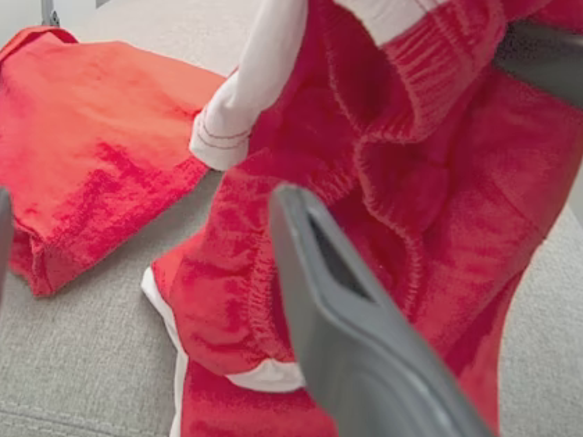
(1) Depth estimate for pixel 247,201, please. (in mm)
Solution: 239 mm
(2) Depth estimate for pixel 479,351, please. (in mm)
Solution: 249 mm
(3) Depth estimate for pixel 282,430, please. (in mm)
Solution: 282 mm
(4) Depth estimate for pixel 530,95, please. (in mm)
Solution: 220 mm
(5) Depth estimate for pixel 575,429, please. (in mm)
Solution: 324 mm
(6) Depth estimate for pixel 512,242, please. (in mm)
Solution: 228 mm
